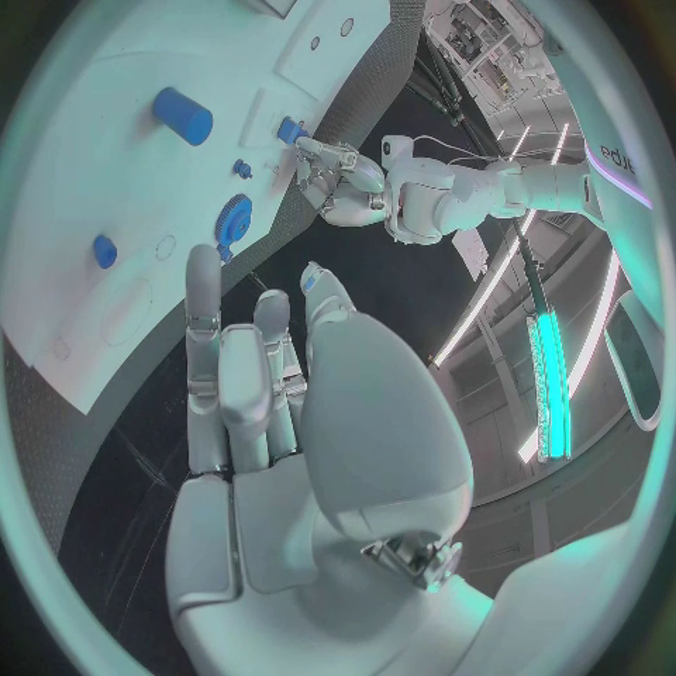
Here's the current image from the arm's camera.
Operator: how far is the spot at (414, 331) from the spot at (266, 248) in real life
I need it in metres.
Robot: 1.021
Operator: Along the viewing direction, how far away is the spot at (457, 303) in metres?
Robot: 1.103
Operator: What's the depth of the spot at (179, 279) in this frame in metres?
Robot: 0.186
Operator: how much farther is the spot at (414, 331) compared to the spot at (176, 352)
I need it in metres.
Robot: 0.520
